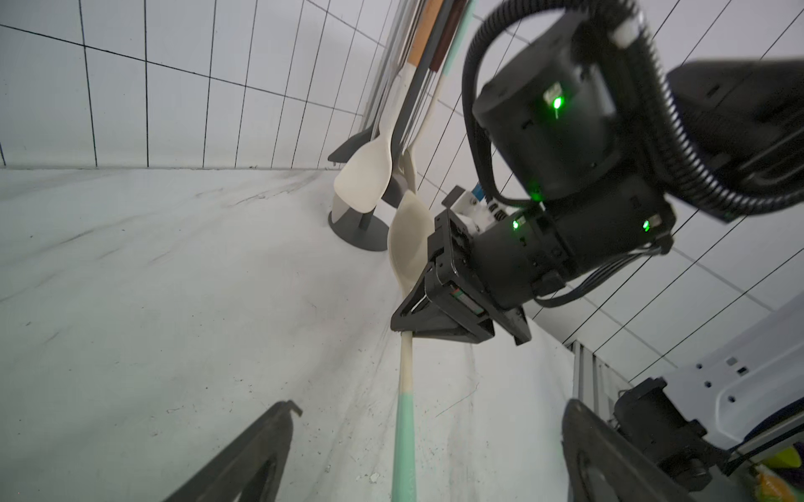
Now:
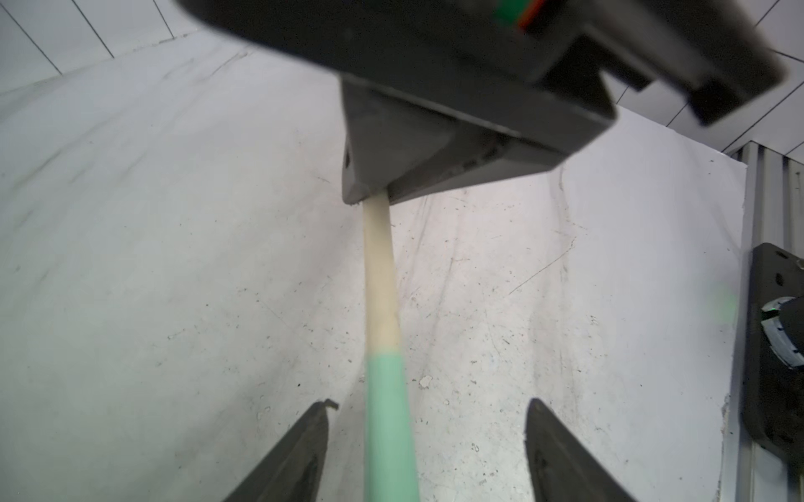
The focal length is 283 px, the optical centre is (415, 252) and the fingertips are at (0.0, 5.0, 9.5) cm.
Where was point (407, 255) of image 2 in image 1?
[368, 375]
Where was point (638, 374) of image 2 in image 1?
[516, 488]
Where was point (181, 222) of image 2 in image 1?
[195, 313]
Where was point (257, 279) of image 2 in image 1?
[252, 373]
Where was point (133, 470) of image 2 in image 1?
out of view
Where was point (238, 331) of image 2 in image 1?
[232, 415]
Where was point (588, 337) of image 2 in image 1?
[484, 457]
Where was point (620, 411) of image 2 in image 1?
out of view
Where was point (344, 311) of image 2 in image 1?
[318, 411]
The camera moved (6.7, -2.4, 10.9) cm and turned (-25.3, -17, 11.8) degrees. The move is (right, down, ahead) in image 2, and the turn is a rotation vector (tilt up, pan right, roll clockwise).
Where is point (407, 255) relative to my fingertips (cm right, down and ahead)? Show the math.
In image 1: (368, 375)
Lens distortion: small
With the camera's turn undone = (368, 375) rotated by (25.3, 17, -11.8) degrees = (465, 241)
Disparity in x = 465 − 407 = 58 px
Pixels from centre = 465 − 415 = 50 px
Depth = (focal length × move right − pixels from centre × move ahead) / disparity = (283 × 6.7 − 50 × 10.9) / 58 = (1896.1 − 545) / 58 = 1351.1 / 58 = 23.3 cm
Right of the camera = (x − centre x) × depth / focal length = (407 − 415) × 23.3 / 283 = -0.7 cm
Down from the camera = (y − centre y) × depth / focal length = (255 − 252) × 23.3 / 283 = 0.2 cm
Offset = (right, down, depth) − fingertips = (-0.7, 0.2, 23.3) − (0.0, 5.0, 9.5) = (-0.7, -4.8, 13.8) cm
Between the fingers? no
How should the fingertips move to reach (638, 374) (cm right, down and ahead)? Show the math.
In image 1: (516, 488)
Lens distortion: small, but non-square pixels can throw off triangulation
Depth by eye ≈ 20.7 cm
Right of the camera ≈ 16.3 cm
Down from the camera ≈ 8.4 cm
Offset = (right, down, depth) − fingertips = (16.3, 8.4, 20.7) − (0.0, 5.0, 9.5) = (16.3, 3.4, 11.2) cm
Between the fingers? no
